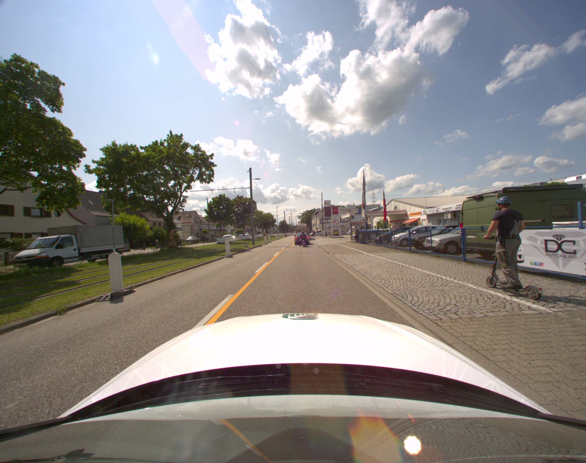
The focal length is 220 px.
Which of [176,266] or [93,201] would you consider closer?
[176,266]

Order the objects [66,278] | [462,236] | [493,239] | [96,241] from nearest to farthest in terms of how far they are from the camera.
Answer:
[493,239] → [462,236] → [66,278] → [96,241]

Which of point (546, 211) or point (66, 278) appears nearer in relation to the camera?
point (546, 211)

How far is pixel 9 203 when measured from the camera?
72.1ft

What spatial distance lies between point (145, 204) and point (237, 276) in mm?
24763

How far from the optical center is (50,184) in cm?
1291

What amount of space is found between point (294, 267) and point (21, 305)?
26.0 feet

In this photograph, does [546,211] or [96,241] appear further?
[96,241]

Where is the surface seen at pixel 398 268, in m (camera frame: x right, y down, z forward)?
(3.59, 1.35, 7.78)

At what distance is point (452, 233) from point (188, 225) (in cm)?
6980

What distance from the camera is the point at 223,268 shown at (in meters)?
10.2

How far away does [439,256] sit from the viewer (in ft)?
33.0

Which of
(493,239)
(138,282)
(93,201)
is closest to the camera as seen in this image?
(493,239)

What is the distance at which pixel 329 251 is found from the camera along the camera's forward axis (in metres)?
15.7

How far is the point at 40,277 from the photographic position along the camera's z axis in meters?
10.5

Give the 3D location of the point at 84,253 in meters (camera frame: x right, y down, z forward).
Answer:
(-14.80, 1.57, 15.29)

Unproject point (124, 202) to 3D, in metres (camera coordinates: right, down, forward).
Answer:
(-17.71, -2.84, 22.55)

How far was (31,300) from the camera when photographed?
238 inches

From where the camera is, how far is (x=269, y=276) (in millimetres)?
7574

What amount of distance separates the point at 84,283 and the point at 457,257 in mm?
15102

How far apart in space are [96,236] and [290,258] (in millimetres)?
15047

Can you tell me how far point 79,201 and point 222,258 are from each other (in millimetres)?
10574

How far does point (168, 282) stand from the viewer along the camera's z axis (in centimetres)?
744
